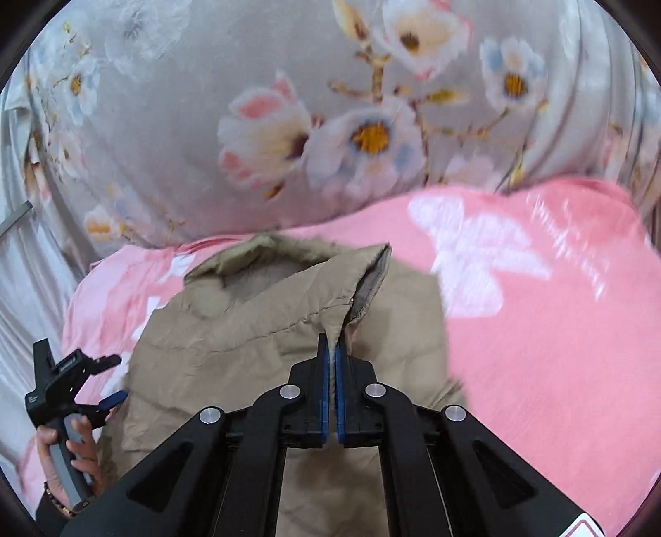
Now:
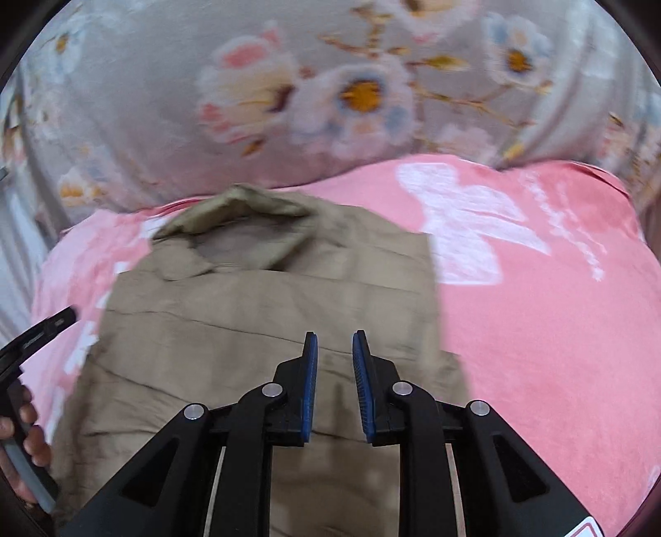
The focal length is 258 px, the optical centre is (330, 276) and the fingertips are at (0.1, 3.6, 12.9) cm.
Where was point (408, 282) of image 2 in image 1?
[418, 316]
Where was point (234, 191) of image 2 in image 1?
[260, 239]
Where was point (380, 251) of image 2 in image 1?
[393, 287]
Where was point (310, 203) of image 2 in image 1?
[330, 247]
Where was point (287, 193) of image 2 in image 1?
[308, 238]
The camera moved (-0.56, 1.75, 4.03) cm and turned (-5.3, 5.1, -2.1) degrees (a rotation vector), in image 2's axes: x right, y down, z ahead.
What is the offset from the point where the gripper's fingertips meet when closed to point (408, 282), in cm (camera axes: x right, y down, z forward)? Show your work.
In image 1: (418, 316)
Lens distortion: too large to triangulate
Estimated depth ≈ 23.0 cm
Right of the camera ≈ 7.2 cm
Down from the camera ≈ 0.5 cm
Offset = (right, down, depth) − fingertips = (7.2, 0.5, 23.0) − (0.1, 3.6, 12.9) = (7.1, -3.1, 10.1) cm
Between the fingers? no
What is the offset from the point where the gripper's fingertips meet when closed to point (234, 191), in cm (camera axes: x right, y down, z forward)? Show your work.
In image 1: (260, 239)
Lens distortion: too large to triangulate
Estimated depth ≈ 28.9 cm
Right of the camera ≈ -11.8 cm
Down from the camera ≈ -10.5 cm
Offset = (right, down, depth) − fingertips = (-11.8, -10.5, 28.9) − (0.1, 3.6, 12.9) = (-11.9, -14.1, 16.0) cm
Between the fingers? no
